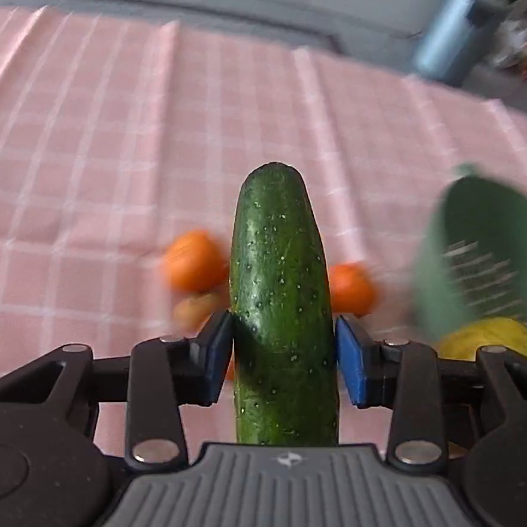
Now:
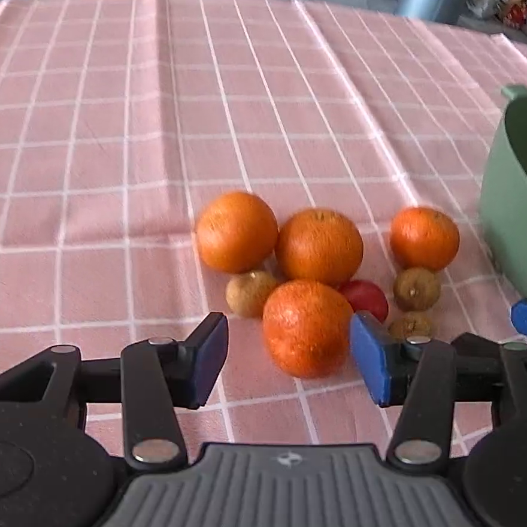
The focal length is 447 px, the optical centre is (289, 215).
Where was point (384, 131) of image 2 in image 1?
[349, 186]
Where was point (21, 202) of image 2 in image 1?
[32, 207]
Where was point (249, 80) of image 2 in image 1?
[240, 124]
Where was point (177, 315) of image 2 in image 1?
[142, 318]
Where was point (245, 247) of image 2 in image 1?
[201, 276]
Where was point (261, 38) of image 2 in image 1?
[260, 83]
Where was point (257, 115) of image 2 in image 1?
[240, 158]
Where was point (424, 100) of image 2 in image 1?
[395, 162]
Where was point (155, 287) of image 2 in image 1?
[128, 294]
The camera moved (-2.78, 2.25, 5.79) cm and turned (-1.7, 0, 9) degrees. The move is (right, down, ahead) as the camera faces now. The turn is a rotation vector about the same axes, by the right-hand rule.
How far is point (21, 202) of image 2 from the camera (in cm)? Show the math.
Same point in image 1: (32, 207)
Lens distortion: too large to triangulate
Estimated depth: about 23.5 cm
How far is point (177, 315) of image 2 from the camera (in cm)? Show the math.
Same point in image 1: (142, 318)
Lens distortion: too large to triangulate
Estimated depth: about 21.7 cm
